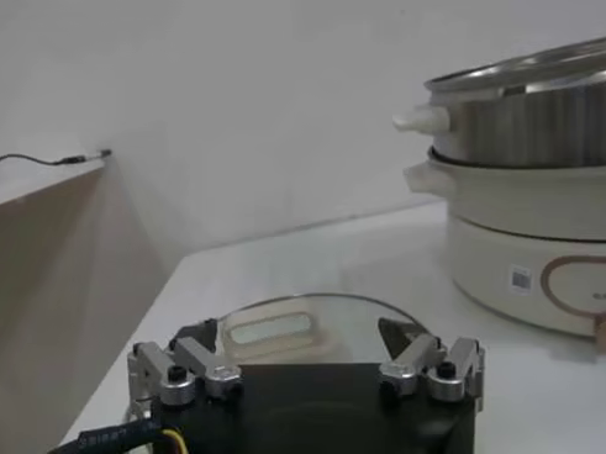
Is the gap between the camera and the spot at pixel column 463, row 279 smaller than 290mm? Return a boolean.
false
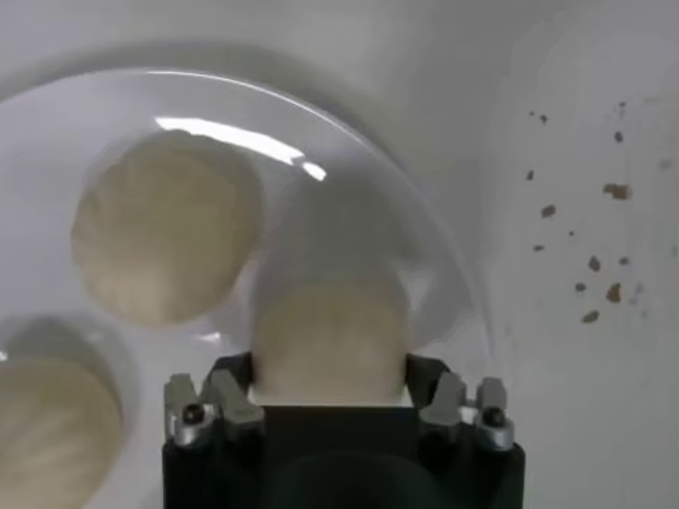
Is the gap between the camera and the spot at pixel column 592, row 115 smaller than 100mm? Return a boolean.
false
